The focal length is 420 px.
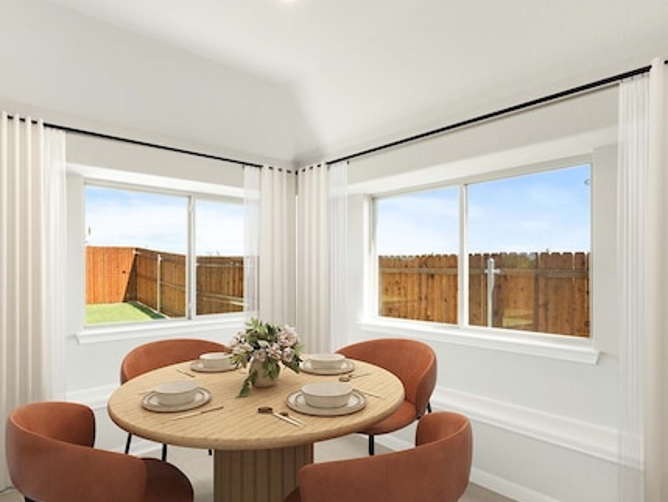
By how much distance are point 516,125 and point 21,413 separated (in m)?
2.89

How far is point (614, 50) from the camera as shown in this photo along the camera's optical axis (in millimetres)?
2225

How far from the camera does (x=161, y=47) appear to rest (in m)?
2.87

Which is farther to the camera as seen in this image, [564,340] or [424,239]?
[424,239]

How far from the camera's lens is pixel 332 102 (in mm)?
3493

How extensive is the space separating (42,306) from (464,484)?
2.61 m

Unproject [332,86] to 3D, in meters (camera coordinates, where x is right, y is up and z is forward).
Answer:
(-0.02, 1.27, 3.37)

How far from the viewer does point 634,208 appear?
7.00 ft

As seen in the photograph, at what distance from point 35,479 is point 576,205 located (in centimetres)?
315

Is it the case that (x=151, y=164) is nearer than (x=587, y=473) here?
No

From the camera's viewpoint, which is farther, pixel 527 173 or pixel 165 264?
pixel 165 264

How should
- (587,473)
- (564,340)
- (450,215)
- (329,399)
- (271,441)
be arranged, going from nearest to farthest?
(271,441)
(329,399)
(587,473)
(564,340)
(450,215)

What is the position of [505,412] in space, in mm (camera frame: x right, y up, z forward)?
(1142, -1092, 2827)

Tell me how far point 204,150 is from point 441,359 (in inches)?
102

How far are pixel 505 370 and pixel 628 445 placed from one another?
0.90m

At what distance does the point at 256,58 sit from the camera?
124 inches

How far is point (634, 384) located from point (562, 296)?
2.79 ft

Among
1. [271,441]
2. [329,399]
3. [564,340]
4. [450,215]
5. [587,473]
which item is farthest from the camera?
[450,215]

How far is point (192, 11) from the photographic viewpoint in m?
2.55

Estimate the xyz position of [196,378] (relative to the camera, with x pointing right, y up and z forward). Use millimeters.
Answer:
(-705, -652, 2071)

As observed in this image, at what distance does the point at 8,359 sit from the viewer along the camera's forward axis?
95.4 inches

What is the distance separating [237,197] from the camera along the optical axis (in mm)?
4191

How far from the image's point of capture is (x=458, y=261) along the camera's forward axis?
3442 millimetres
